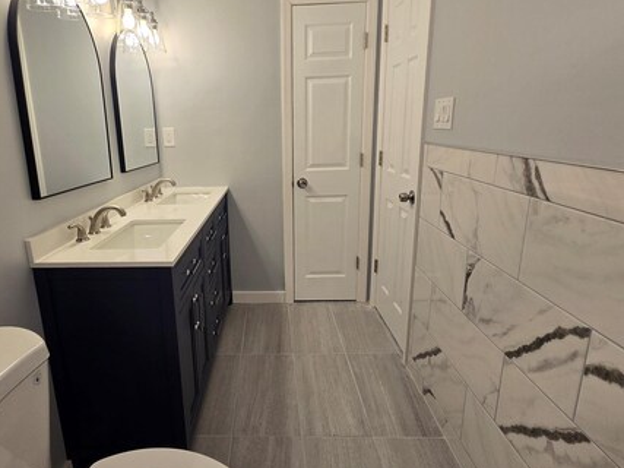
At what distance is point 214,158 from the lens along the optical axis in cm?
264

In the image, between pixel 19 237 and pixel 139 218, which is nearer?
pixel 19 237

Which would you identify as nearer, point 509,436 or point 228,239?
point 509,436

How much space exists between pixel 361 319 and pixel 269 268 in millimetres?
756

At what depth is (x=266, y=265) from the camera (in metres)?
2.88

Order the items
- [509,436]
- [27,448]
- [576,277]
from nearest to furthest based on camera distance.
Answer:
[27,448], [576,277], [509,436]

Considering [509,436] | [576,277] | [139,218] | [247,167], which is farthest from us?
[247,167]

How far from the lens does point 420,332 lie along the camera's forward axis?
2034 mm

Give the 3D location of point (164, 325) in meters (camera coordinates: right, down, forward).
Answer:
(-0.54, 0.33, 1.31)

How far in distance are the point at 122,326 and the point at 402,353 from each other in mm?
1603

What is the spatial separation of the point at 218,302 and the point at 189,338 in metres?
0.77

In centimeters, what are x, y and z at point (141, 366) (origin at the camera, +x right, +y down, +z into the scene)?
(-64, 49, 133)

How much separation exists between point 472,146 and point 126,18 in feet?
5.81

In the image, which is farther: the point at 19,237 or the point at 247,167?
the point at 247,167

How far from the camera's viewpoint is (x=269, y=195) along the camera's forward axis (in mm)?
2742

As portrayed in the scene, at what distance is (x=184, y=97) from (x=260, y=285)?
1.49 meters

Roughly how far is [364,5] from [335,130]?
786 millimetres

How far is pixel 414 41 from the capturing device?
200 cm

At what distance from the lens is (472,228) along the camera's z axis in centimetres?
148

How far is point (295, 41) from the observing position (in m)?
2.50

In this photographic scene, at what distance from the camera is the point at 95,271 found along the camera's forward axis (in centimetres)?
123

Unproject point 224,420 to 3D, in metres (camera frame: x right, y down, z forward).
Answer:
(-0.43, 0.88, 1.76)

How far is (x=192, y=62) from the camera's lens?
247 cm
